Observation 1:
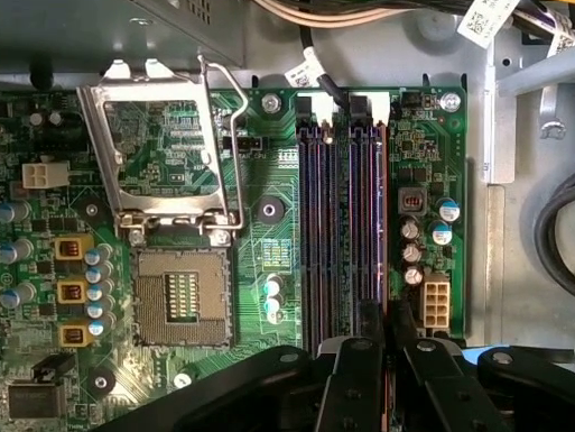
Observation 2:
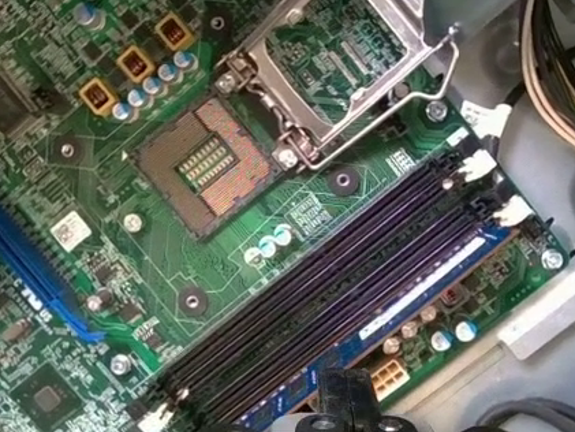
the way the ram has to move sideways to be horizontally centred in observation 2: left.
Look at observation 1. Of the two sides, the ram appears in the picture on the right.
